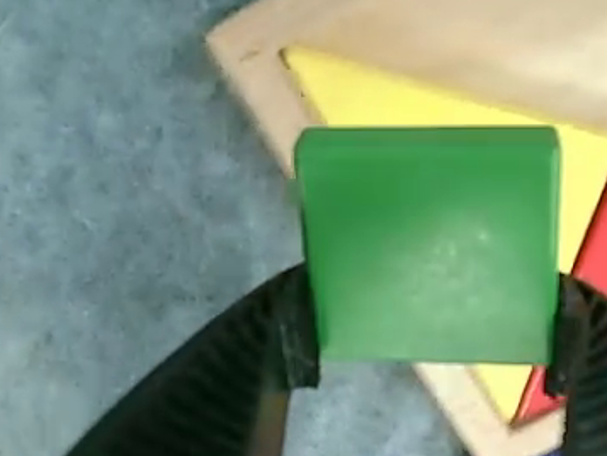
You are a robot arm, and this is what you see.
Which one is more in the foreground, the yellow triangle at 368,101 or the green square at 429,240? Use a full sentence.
Of the yellow triangle at 368,101 and the green square at 429,240, the lower depth value goes to the green square.
